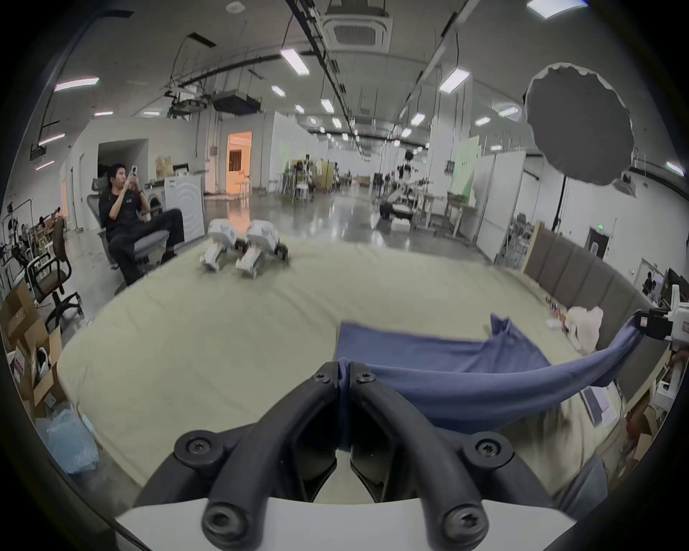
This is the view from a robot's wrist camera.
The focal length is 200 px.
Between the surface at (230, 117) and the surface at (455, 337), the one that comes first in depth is the surface at (455, 337).
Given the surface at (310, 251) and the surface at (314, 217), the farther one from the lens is the surface at (314, 217).
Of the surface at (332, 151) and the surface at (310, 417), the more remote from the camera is the surface at (332, 151).
